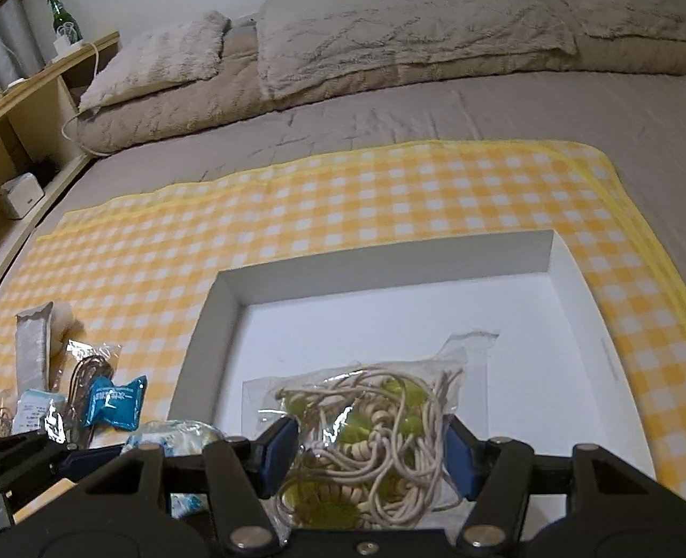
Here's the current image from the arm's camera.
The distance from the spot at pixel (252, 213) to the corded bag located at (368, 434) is 44 centimetres.
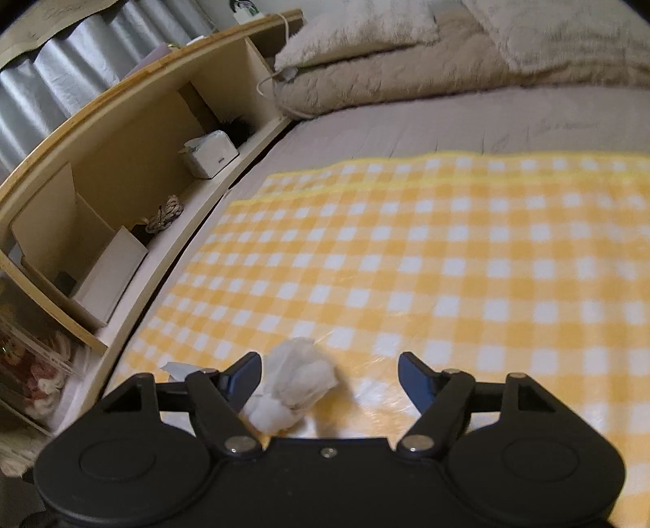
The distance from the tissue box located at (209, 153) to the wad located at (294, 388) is 58 centimetres.
